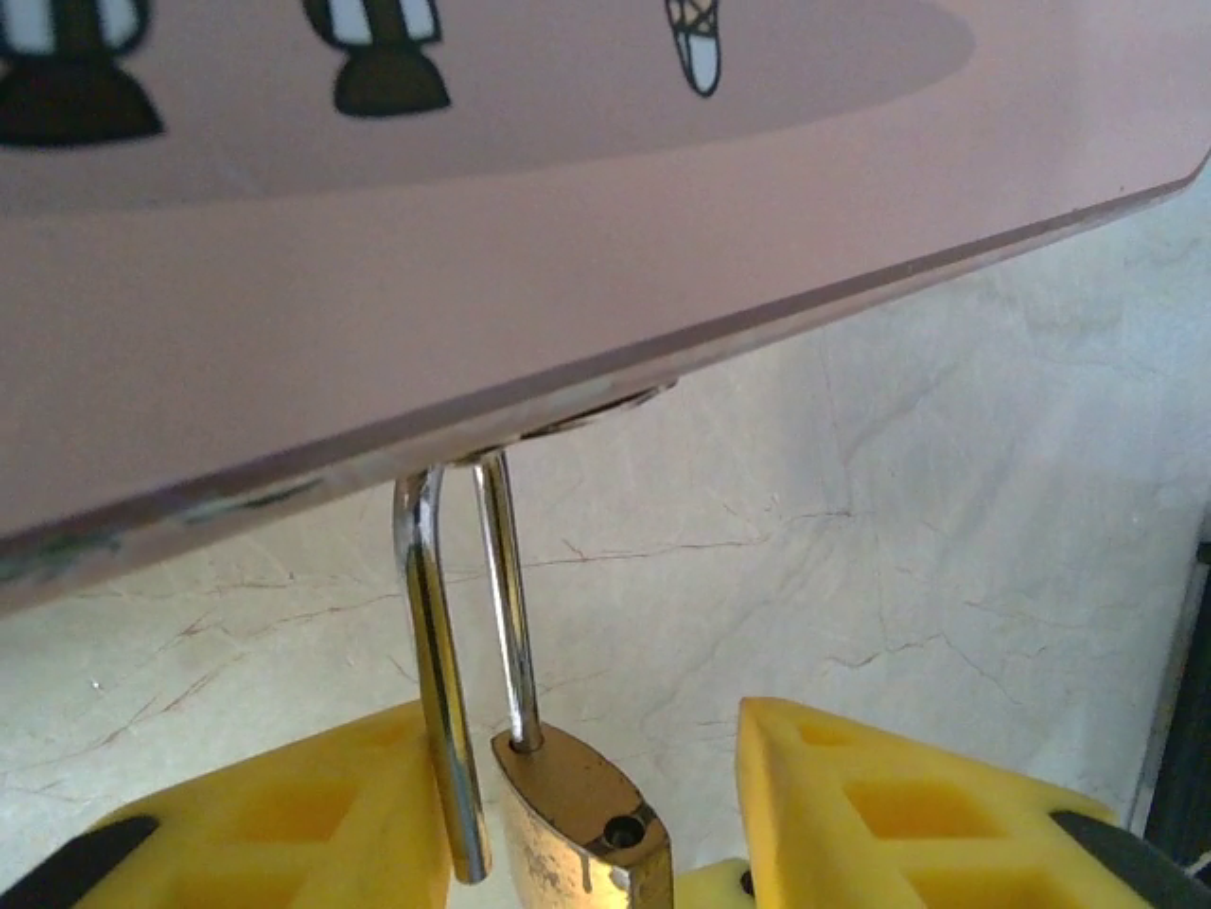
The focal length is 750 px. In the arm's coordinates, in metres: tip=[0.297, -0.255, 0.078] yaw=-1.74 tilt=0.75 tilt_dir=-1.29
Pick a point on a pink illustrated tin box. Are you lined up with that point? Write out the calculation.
Pink illustrated tin box: at (570, 228)
Going straight down, the gripper lands at: (550, 707)
Gap right in the image ≈ -0.025 m (as if seen from straight overhead; perspective puts the point's pixel right of the landing spot)
Gap up in the image ≈ 0.057 m
Image right, in the arm's axes = (cos(yaw), sin(yaw)) = (cos(-1.74), sin(-1.74)) = (-0.168, -0.986)
Image up, in the arm's axes = (-sin(yaw), cos(yaw)) = (0.986, -0.168)
Move = gap right × image right + gap up × image up = -0.025 × (-0.168, -0.986) + 0.057 × (0.986, -0.168) = (0.060, 0.015) m
New position = tip + move = (0.297, -0.255) + (0.060, 0.015) = (0.357, -0.240) m
Distance to move = √(0.060² + 0.015²) = 0.062 m
Lined up (within 0.02 m)? 0.062 ≥ 0.02, so no
